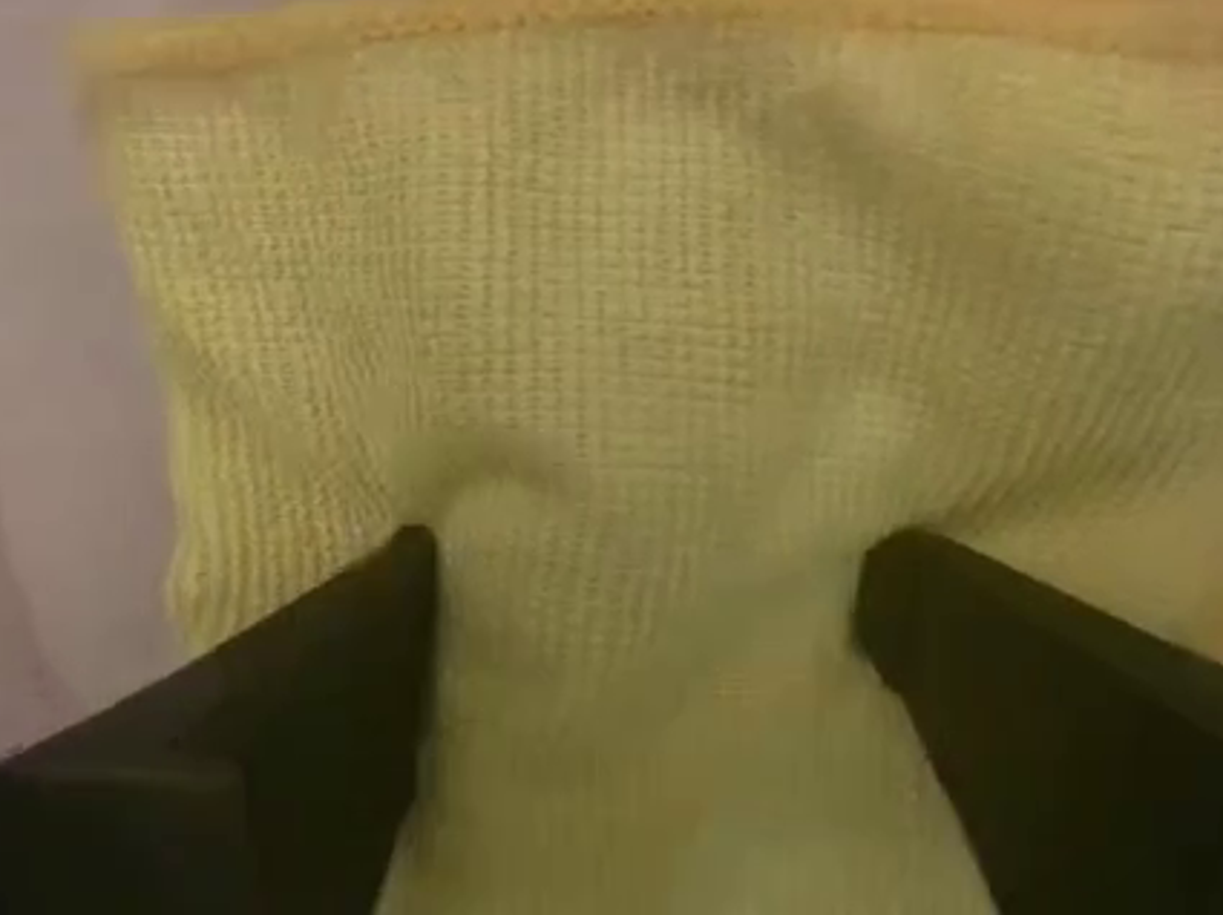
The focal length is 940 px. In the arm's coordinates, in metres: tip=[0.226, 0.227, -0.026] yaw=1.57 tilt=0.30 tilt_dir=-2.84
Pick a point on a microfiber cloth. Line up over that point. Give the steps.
Microfiber cloth: pixel (810, 338)
Spot straight below the gripper: (670, 561)
Offset right in the image ≈ 0.013 m
Offset up in the image ≈ 0.026 m
Image right, in the arm's axes = (cos(yaw), sin(yaw)) = (cos(1.57), sin(1.57)) = (0.001, 1.000)
Image up, in the arm's axes = (-sin(yaw), cos(yaw)) = (-1.000, 0.001)
Move = offset right · image right + offset up · image up = 0.013 · (0.001, 1.000) + 0.026 · (-1.000, 0.001) = (-0.026, 0.013) m
Goal = tip + move = (0.226, 0.227) + (-0.026, 0.013) = (0.200, 0.240) m
Length of the move = √((-0.026)² + 0.013²) = 0.029 m
Lined up already (within 0.02 m)? 0.029 ≥ 0.02, so no
